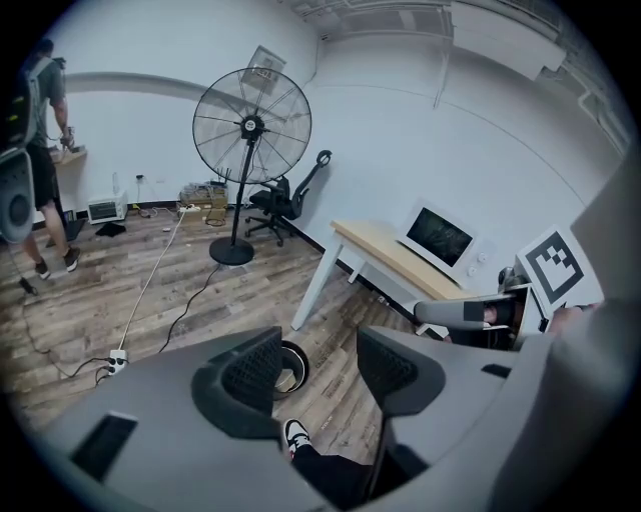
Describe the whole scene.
This is a fisheye view of a room with white walls and a wood-look floor, with two grey gripper jaws in the foreground. A black pedestal fan, an office chair and a light wooden table with a white appliance on it stand near the wall. A person in shorts stands at the left, and power cords run across the floor.
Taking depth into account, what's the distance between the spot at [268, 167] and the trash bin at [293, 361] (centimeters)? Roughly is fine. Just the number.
129
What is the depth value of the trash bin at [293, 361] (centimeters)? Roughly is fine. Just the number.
63
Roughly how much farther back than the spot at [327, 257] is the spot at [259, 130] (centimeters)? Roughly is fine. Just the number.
16
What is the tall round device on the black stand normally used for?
Blowing air to cool a room
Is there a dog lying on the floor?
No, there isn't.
